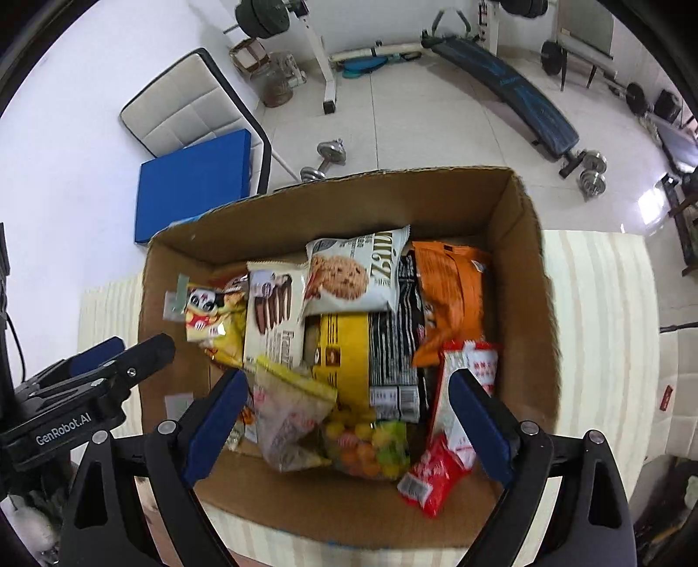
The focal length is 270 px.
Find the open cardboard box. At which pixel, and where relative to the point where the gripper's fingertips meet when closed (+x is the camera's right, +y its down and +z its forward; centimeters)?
(537, 279), offset (11.3, -4.7, 0.2)

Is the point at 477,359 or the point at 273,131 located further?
the point at 273,131

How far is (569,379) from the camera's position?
19.2 cm

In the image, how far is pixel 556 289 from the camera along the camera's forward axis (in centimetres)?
21.2

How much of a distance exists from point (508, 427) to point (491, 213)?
0.167 meters

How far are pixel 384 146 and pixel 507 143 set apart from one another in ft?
1.888

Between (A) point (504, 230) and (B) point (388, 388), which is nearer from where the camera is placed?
(A) point (504, 230)

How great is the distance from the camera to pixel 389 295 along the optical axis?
0.187 meters

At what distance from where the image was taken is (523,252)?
146 millimetres

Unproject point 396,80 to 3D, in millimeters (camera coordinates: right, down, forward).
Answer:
(285, -1212, 1132)

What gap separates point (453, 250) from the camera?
0.209m

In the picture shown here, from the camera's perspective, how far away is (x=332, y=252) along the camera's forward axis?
21.4 cm

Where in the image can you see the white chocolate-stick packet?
(272, 309)

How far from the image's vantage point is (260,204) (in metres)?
0.186

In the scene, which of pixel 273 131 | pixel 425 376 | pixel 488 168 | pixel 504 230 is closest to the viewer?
pixel 488 168

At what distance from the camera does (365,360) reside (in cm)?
20.8

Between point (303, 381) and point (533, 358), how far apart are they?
0.175 m

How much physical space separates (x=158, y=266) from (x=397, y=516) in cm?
31.2

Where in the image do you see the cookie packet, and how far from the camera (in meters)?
(358, 270), 0.197 meters

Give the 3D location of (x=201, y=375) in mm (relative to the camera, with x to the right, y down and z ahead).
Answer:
(-167, 91, 274)
